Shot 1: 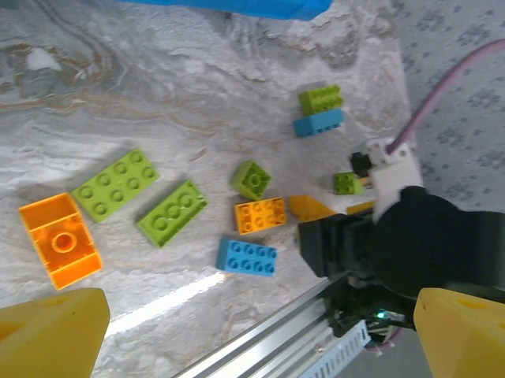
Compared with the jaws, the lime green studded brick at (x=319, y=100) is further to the right in the image.
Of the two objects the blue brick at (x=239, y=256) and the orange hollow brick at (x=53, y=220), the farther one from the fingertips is the blue brick.
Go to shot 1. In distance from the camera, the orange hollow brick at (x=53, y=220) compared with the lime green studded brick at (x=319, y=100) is closer.
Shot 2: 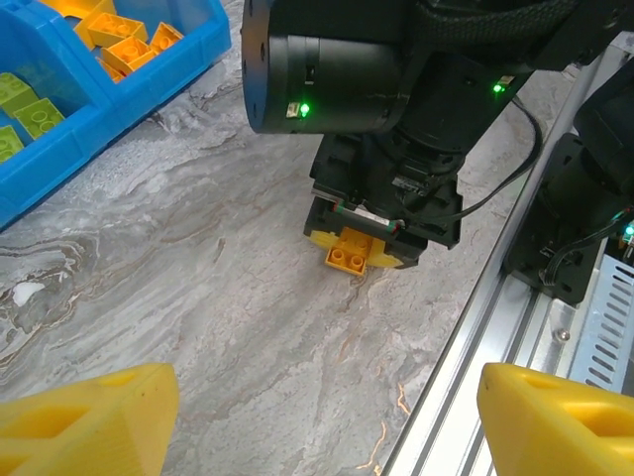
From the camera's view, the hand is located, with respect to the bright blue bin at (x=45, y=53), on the right.
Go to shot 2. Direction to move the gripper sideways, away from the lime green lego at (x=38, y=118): right.
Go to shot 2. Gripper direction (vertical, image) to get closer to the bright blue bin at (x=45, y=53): up.
